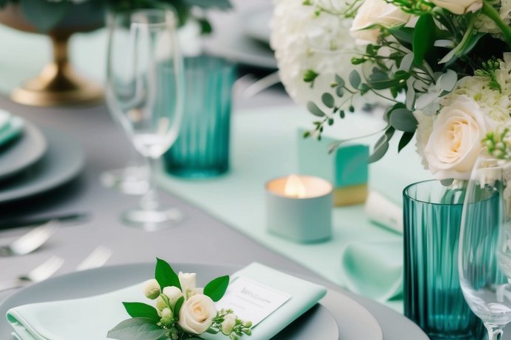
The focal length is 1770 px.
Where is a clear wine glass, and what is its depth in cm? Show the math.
Location: (146, 96)
Edge pixels: (141, 10), (154, 229)
Size in pixels = sqrt((154 - 141)^2 + (229 - 10)^2) = 219 px
Real size: about 19.1 cm
Distance from the camera = focal length * real size / size in pixels = 1770 * 19.1 / 219 = 154.4 cm
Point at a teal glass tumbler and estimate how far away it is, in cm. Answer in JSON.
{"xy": [435, 266], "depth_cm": 126.6}
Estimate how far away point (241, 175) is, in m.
1.678
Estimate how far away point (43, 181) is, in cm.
157.6
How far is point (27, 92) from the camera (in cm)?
195.3
